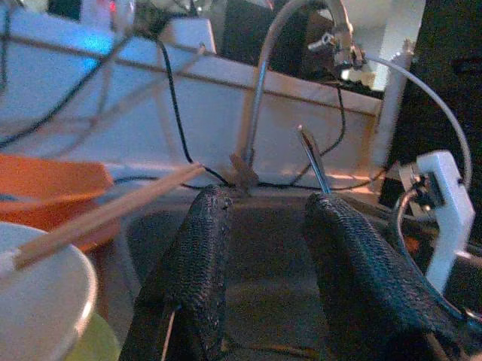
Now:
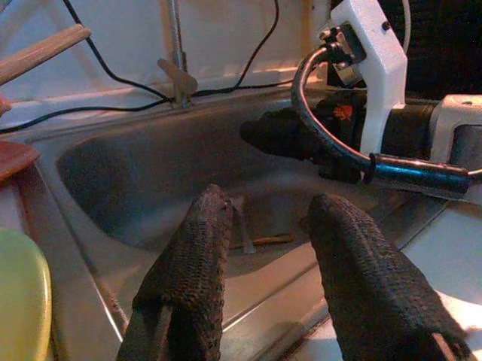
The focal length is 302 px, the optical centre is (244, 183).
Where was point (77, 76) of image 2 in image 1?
[160, 151]
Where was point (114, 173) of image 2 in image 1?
[165, 244]
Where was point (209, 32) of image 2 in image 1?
[278, 135]
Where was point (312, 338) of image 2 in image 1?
out of view
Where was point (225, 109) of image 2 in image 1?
[278, 206]
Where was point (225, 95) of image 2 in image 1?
[280, 190]
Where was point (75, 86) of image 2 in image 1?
[155, 159]
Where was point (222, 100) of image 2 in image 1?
[276, 196]
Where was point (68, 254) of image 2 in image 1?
hidden
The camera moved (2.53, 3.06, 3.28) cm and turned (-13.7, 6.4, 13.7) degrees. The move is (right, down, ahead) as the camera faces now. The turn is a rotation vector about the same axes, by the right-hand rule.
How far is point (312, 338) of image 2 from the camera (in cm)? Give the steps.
Match in image 1: out of view, so can't triangulate
Estimated depth ≈ 11.6 cm
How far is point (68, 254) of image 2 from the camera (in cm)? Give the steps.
Match in image 1: hidden, so can't triangulate
Estimated depth ≈ 16.6 cm
